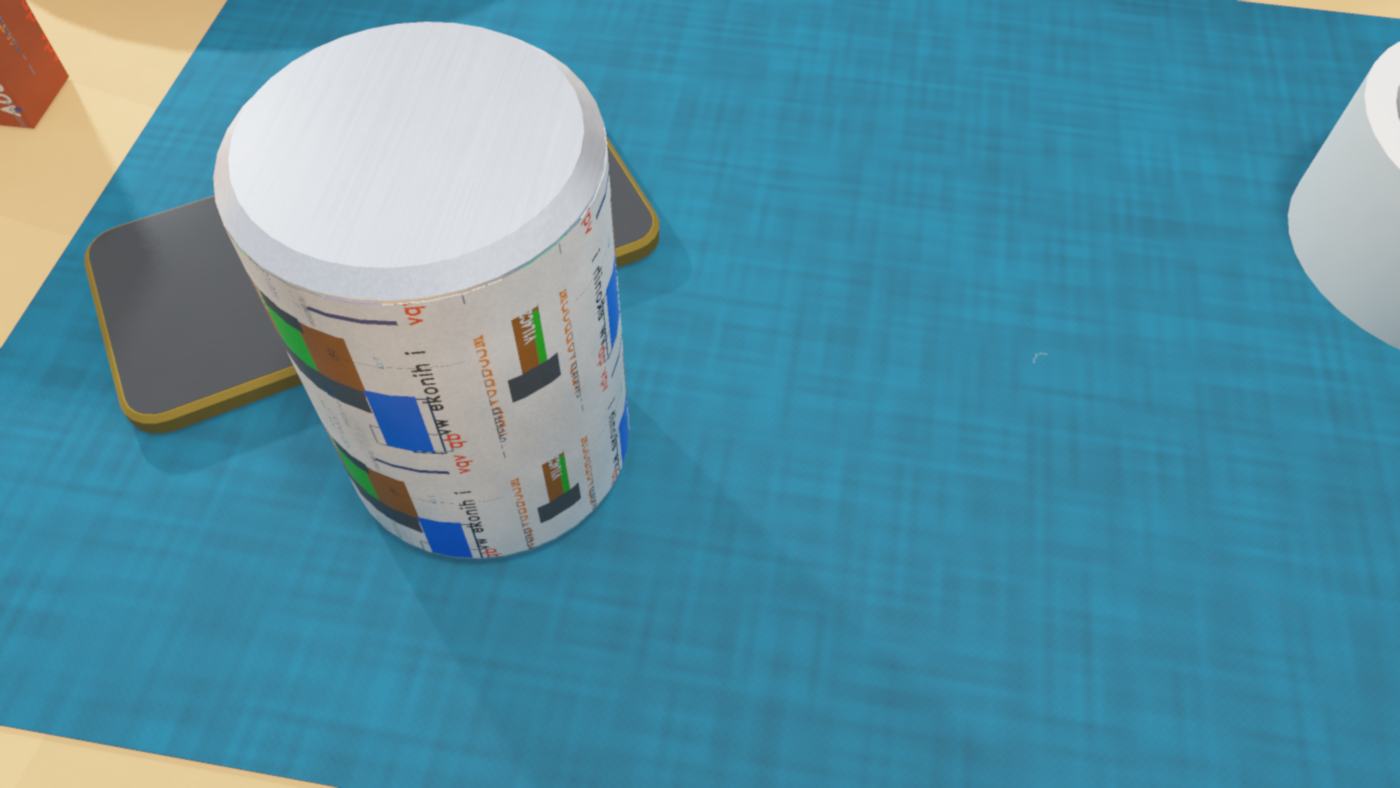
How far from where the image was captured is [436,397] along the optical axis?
0.219 metres

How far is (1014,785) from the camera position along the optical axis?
0.252 m

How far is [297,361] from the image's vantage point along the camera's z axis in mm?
227

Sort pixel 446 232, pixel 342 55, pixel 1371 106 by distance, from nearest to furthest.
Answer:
pixel 446 232 → pixel 342 55 → pixel 1371 106

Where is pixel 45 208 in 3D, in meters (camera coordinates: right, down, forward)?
(-0.204, -0.058, 0.349)

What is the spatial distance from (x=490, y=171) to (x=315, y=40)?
0.748 feet

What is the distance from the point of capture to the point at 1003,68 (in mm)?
389

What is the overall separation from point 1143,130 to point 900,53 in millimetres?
86

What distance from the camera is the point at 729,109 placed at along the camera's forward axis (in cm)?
37.6

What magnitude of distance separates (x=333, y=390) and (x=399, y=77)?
0.208ft

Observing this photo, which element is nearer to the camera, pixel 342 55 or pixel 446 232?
pixel 446 232

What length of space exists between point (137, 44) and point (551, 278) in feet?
0.892

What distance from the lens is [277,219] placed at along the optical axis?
198 millimetres

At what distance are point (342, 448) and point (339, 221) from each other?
0.072 metres

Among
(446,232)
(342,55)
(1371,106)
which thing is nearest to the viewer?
(446,232)

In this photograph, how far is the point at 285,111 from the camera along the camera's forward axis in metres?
0.214

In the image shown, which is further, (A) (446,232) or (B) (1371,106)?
(B) (1371,106)

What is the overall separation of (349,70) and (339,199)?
35 mm

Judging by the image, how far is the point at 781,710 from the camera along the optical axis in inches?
10.29

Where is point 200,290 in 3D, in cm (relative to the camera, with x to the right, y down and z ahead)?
(-14.3, -3.0, 32.0)

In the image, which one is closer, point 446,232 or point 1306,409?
point 446,232

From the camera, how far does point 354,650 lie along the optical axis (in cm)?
26.9

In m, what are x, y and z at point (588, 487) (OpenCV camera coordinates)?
(-0.027, 0.023, 0.275)
